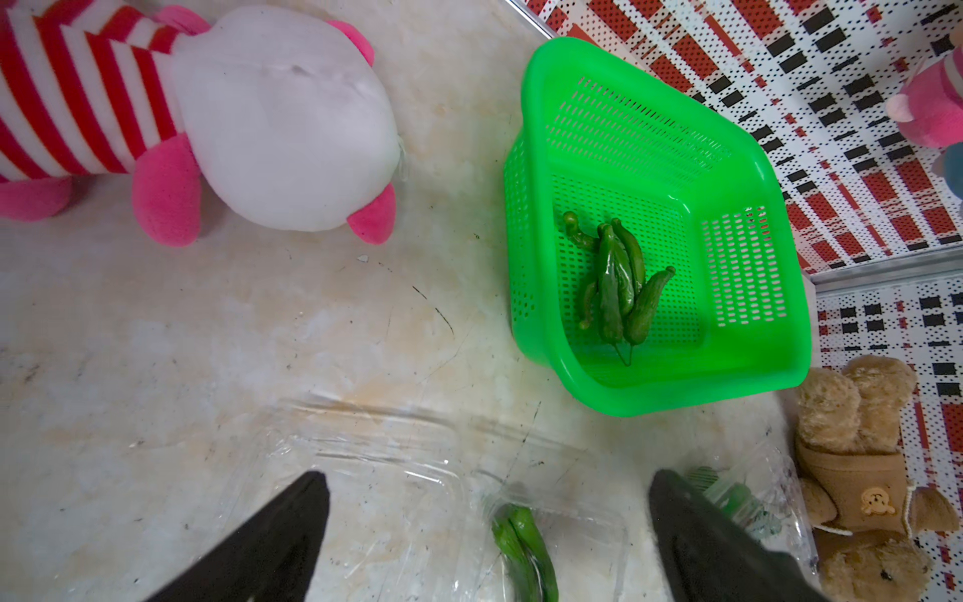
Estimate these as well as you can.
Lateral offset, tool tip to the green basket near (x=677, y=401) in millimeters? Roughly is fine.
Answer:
137 right
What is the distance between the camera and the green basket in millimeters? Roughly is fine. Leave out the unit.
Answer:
243
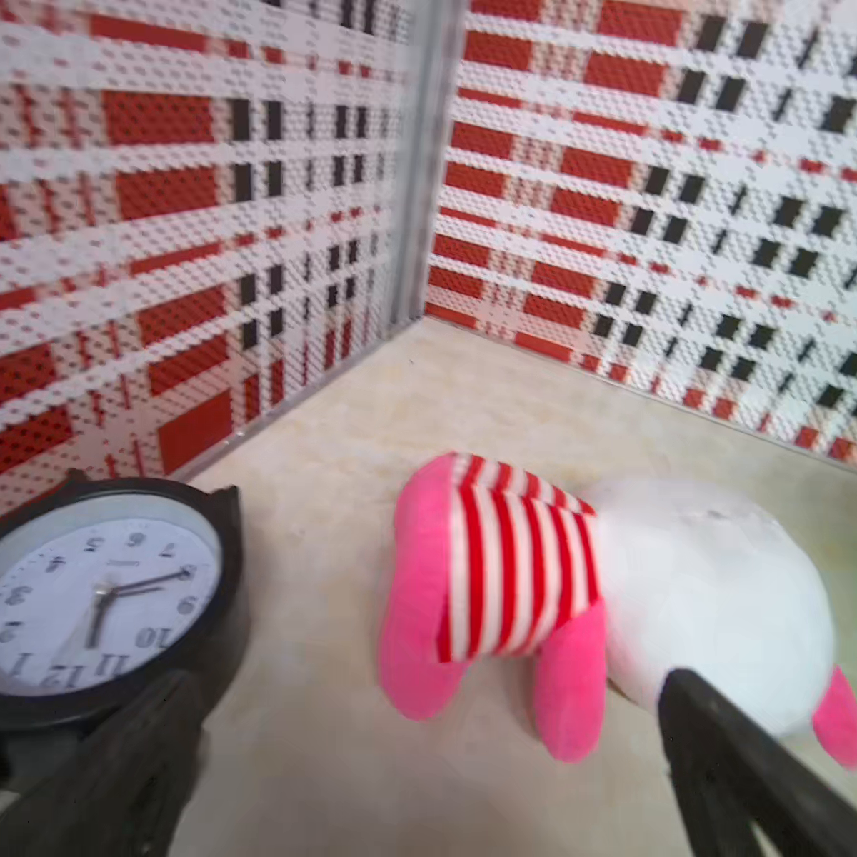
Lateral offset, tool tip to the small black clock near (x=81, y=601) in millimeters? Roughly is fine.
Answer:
132 left
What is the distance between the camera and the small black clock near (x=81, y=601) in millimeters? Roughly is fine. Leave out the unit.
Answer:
183
